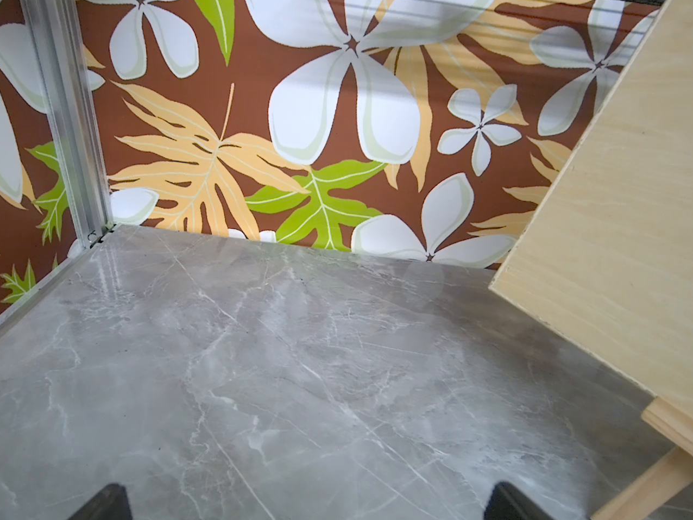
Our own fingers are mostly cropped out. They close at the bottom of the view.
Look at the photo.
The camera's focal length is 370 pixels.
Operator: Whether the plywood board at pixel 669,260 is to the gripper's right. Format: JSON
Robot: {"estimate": true}
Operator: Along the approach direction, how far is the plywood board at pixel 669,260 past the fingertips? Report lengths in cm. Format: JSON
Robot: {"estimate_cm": 12.9}
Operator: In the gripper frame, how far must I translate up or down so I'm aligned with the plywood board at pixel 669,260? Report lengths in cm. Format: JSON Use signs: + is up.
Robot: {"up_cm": 1.4}
